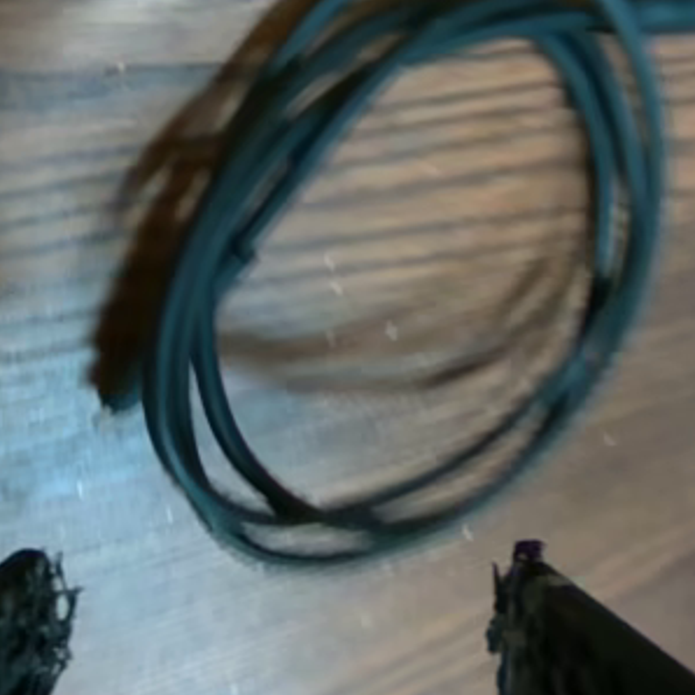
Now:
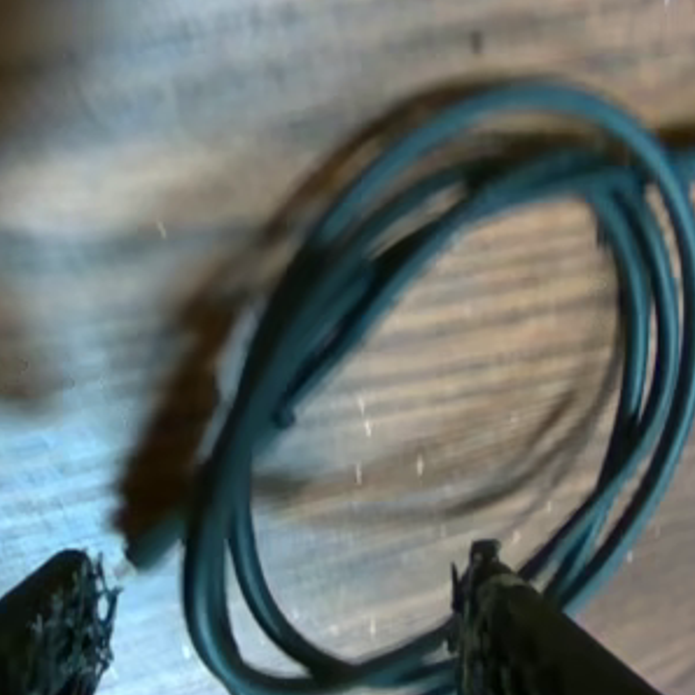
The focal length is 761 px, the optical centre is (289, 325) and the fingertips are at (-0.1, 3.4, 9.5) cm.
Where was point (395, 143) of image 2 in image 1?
out of view
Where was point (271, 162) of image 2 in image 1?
[226, 0]
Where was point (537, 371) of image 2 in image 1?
[506, 236]
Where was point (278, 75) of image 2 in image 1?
out of view
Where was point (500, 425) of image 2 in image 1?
[471, 292]
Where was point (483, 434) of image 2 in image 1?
[455, 301]
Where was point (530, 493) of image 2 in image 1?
[504, 367]
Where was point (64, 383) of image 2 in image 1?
[33, 231]
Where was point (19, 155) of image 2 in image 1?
out of view
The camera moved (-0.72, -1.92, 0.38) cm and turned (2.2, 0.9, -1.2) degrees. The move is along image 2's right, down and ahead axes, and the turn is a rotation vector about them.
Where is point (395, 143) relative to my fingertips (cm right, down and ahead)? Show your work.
Same point in image 1: out of view, so can't triangulate
Depth by eye ≈ 10.8 cm
Right of the camera = (x - centre x) × depth / focal length = (395 - 289) × 10.8 / 761 = 1.5 cm
Down from the camera = (y - centre y) × depth / focal length = (143 - 325) × 10.8 / 761 = -2.6 cm
Offset = (right, down, depth) - fingertips = (1.5, -2.6, 10.8) - (-0.1, 3.4, 9.5) = (1.6, -6.0, 1.3) cm
If I closed now, would that point be between the fingertips? no
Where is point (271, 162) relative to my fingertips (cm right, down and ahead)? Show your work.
Same point in image 1: (226, 0)
Lens distortion: small
Without the rotation = (226, 0) rotated by (-2.2, -0.9, 1.2) degrees = (221, 32)
Shift in y = 32 - 162 = -130 px
Pixels from centre = 32 - 325 = -293 px
Depth = (focal length × move down - pixels from centre × move ahead) / shift = (761 × (-1.92) - (-293) × 0.38) / (-130) = (-1461.12 - (-111.34)) / (-130) = -1349.78 / (-130) = 10.4 cm
Right of the camera = (x - centre x) × depth / focal length = (271 - 289) × 10.4 / 761 = -0.2 cm
Down from the camera = (y - centre y) × depth / focal length = (162 - 325) × 10.4 / 761 = -2.2 cm
Offset = (right, down, depth) - fingertips = (-0.2, -2.2, 10.4) - (-0.1, 3.4, 9.5) = (-0.1, -5.6, 0.9) cm
If I closed now, would that point be between the fingertips? no
